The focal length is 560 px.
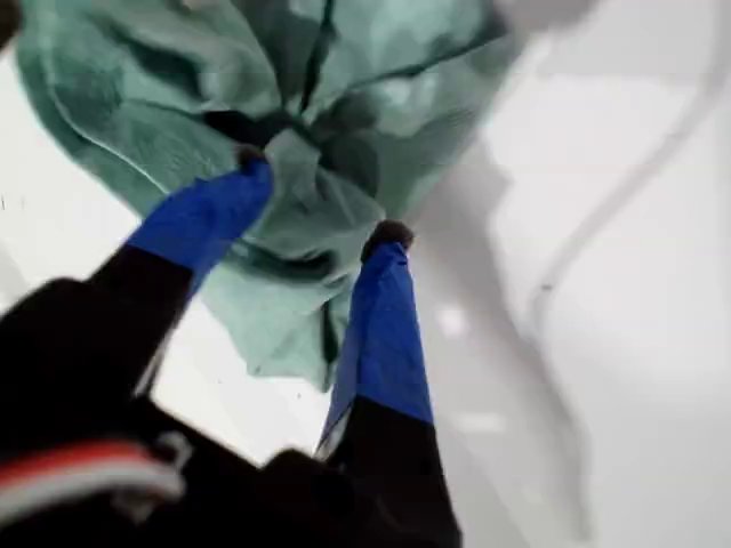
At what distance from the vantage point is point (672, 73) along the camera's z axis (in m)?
0.20

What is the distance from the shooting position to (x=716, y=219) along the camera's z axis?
8.29 inches

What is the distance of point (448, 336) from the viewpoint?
26.4cm

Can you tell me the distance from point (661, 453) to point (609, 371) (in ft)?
0.14

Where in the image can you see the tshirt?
[287,137]

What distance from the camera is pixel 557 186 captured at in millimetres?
227

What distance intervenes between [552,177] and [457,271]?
5.6 centimetres

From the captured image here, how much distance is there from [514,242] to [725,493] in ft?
0.45

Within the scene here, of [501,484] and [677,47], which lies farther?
[501,484]

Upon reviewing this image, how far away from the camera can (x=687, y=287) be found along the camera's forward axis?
8.69 inches

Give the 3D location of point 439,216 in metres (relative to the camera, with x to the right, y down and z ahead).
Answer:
(0.034, -0.026, 0.248)

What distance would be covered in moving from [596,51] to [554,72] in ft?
0.05

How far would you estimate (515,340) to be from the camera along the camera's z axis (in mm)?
253

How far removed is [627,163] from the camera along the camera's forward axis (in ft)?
0.71

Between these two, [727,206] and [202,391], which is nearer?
[727,206]

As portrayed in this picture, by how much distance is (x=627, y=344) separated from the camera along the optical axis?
0.23 metres

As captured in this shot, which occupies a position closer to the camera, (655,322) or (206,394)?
(655,322)

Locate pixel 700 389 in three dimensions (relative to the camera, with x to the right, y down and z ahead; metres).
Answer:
(0.138, 0.047, 0.230)
